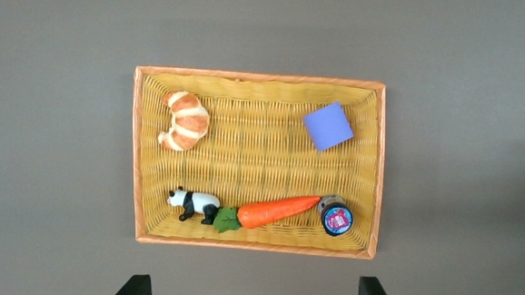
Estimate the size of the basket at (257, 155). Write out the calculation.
Actual size ~ 39.9 cm
Opposite edges: (134, 153), (383, 170)
Size in pixels = sqrt((383 - 134)**2 + (170 - 153)**2) = 250 px
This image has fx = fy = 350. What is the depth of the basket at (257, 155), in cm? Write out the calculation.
Depth = focal length * actual size / size in pixels = 350 * 39.9 / 250 = 55.9 cm
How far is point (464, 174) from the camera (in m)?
0.619
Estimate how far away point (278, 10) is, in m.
0.598
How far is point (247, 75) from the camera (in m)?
0.550
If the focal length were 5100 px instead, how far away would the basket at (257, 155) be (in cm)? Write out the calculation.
Depth = focal length * actual size / size in pixels = 5100 * 39.9 / 250 = 814.0 cm
